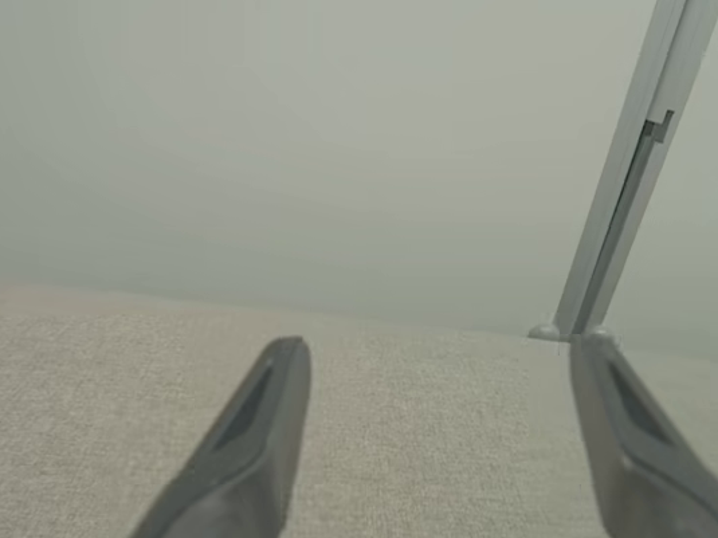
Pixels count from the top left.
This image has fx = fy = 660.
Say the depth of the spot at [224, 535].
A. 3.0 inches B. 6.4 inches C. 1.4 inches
A
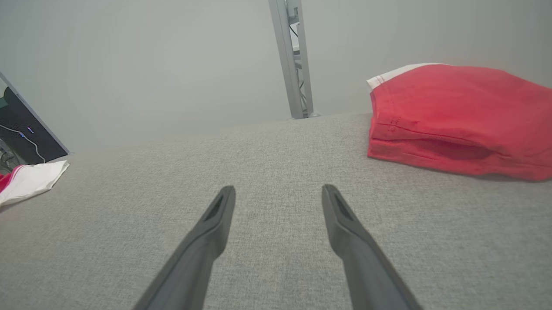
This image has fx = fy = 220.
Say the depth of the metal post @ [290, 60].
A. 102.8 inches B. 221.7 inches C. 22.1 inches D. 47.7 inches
C
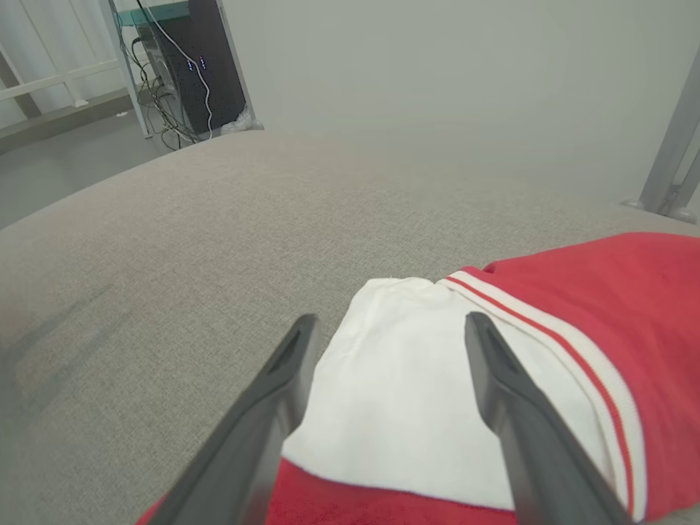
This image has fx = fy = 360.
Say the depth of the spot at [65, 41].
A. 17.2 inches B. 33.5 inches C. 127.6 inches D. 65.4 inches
D
